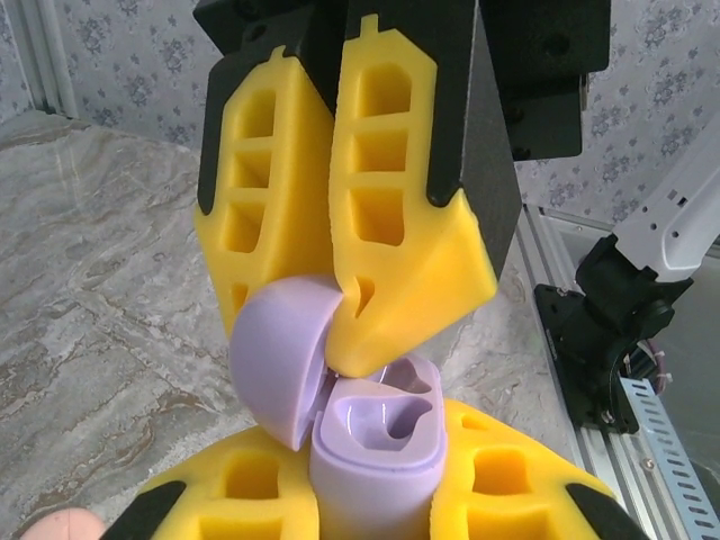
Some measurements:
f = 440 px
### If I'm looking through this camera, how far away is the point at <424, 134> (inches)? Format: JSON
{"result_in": 2.8}

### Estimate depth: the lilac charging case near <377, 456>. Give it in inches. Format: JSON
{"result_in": 2.4}

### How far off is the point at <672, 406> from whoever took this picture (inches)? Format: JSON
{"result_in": 19.1}

